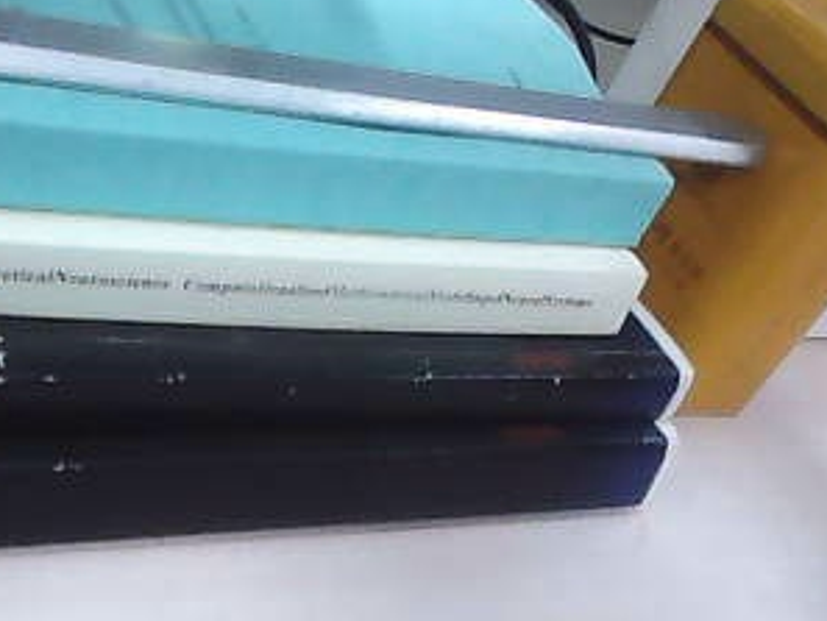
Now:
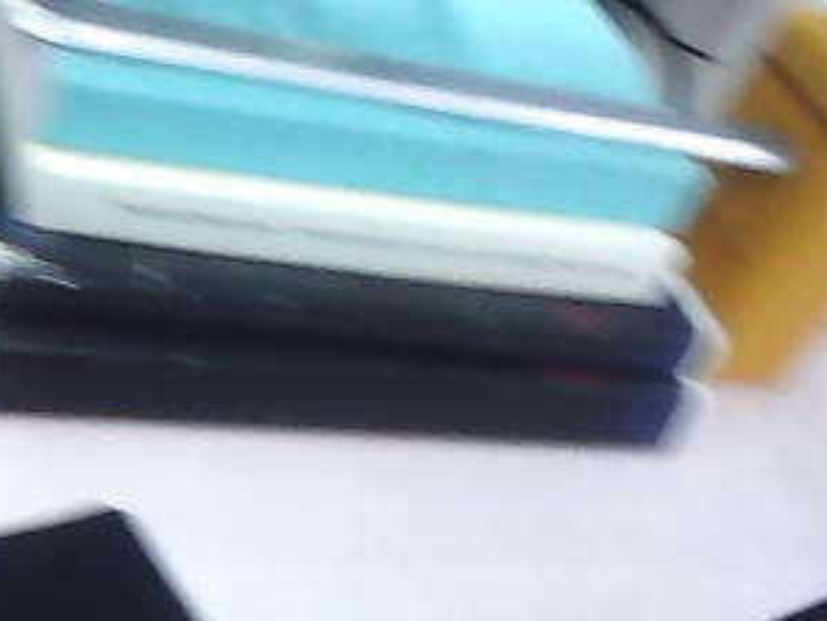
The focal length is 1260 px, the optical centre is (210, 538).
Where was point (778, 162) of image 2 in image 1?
[746, 157]
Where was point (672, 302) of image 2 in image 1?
[642, 332]
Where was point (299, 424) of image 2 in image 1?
[205, 528]
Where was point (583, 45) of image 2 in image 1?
[513, 31]
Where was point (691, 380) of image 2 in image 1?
[663, 423]
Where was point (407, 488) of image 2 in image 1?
[348, 598]
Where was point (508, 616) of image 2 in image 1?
out of view
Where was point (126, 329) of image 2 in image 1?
out of view
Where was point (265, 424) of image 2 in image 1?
[163, 533]
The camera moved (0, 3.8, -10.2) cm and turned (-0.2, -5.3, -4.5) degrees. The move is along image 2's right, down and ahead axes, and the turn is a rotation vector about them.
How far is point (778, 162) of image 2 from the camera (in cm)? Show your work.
Same point in image 1: (746, 157)
Lens distortion: small
With the camera's turn undone = (746, 157) rotated by (0.2, 5.3, 4.5) degrees = (921, 184)
Shift in x = 921 - 778 = 143 px
Pixels from centre = 921 - 210 = 711 px
Depth = (focal length · move right - pixels from centre · move ahead) / shift = (1260 · 0 - 711 · (-10.2)) / 143 = (0 - (-7252.2)) / 143 = 7252.2 / 143 = 50.7 cm
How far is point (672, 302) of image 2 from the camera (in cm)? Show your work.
Same point in image 1: (642, 332)
Lens distortion: small
With the camera's turn undone = (642, 332) rotated by (0.2, 5.3, 4.5) degrees = (793, 360)
Shift in x = 793 - 672 = 121 px
Pixels from centre = 793 - 210 = 583 px
Depth = (focal length · move right - pixels from centre · move ahead) / shift = (1260 · 0 - 583 · (-10.2)) / 121 = (0 - (-5946.6)) / 121 = 5946.6 / 121 = 49.1 cm
